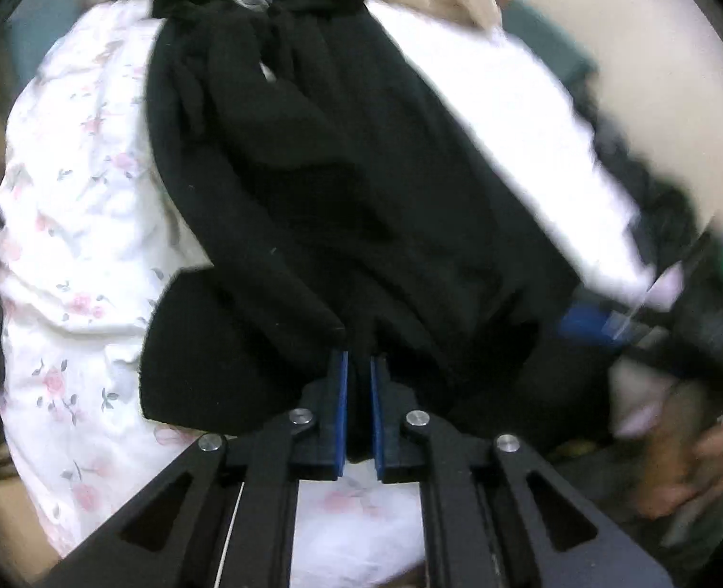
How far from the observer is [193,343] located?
0.162 metres

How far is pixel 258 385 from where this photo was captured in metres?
0.165

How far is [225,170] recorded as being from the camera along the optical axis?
0.195 m

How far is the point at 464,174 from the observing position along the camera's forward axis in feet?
0.935

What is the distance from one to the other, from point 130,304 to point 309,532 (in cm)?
20.9

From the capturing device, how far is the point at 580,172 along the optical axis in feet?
1.550

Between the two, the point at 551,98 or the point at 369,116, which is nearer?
the point at 369,116

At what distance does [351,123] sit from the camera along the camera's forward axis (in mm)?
255

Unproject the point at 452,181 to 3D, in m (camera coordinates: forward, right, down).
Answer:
(0.278, 0.095, -0.116)

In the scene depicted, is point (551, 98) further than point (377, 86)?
Yes

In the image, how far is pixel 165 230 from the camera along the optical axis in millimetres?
186

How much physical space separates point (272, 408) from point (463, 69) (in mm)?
624

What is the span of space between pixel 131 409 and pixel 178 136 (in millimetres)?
221

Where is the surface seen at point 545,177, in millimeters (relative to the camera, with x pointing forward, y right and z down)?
(390, 307, -191)

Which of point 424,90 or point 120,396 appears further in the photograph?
point 424,90

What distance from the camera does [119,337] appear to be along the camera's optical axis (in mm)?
148

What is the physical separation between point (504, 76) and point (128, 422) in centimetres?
86.3
